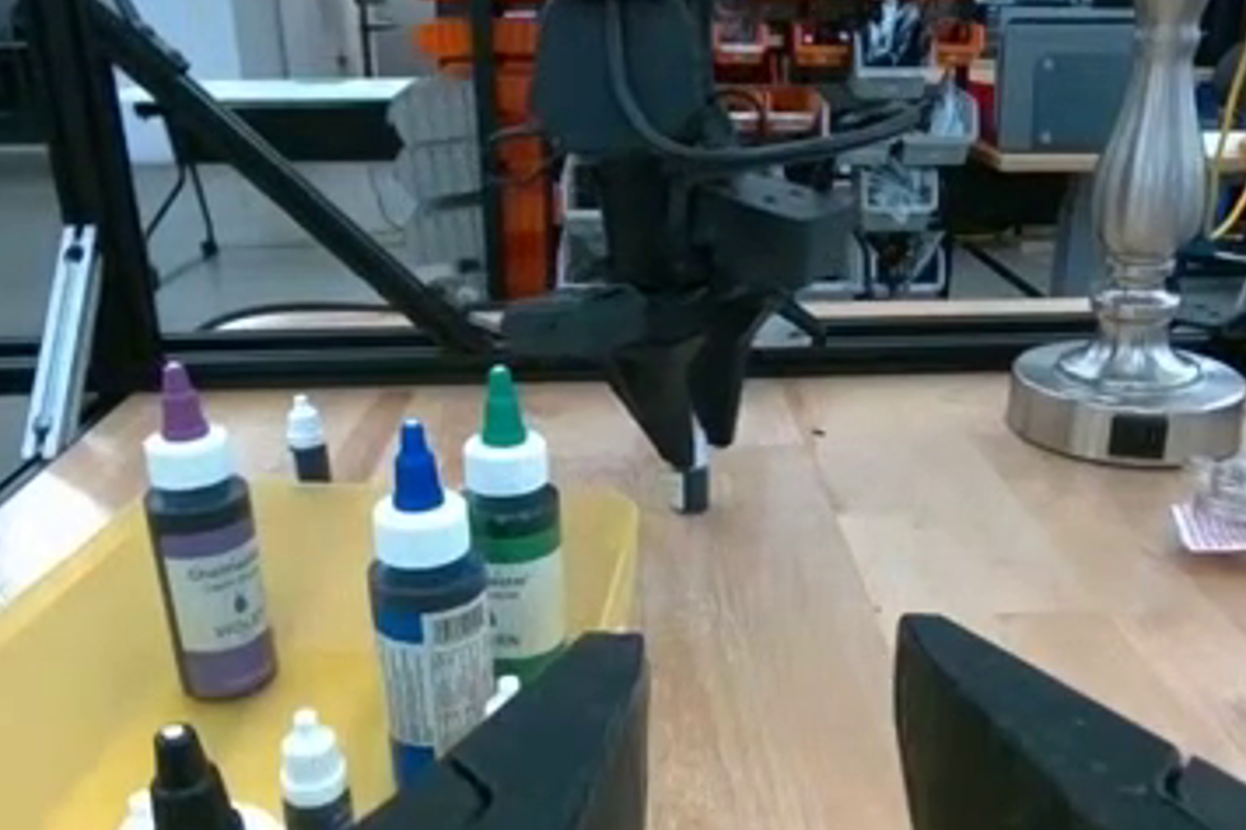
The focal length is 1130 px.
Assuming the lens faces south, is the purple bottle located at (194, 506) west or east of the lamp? East
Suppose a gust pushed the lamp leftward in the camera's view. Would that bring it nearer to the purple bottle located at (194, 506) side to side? Yes
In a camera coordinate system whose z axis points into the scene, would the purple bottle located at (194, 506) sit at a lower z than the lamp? Yes
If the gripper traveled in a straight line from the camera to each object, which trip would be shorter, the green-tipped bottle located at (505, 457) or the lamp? The green-tipped bottle
